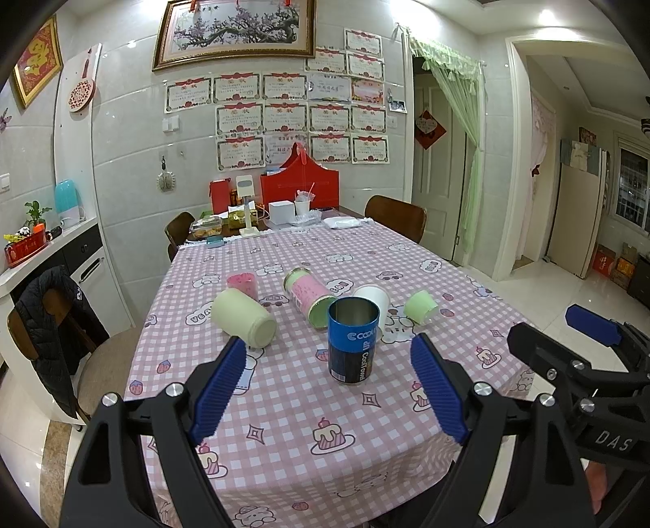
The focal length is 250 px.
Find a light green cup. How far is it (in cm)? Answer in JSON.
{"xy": [421, 307], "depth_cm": 43.2}
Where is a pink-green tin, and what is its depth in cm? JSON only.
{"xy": [311, 297], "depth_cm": 43.9}
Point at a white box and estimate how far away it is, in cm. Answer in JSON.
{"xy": [281, 212], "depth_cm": 107.6}
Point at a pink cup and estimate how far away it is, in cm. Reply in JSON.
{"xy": [242, 285], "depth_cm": 47.0}
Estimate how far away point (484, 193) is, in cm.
199.6
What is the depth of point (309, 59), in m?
1.115
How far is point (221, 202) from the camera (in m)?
1.183
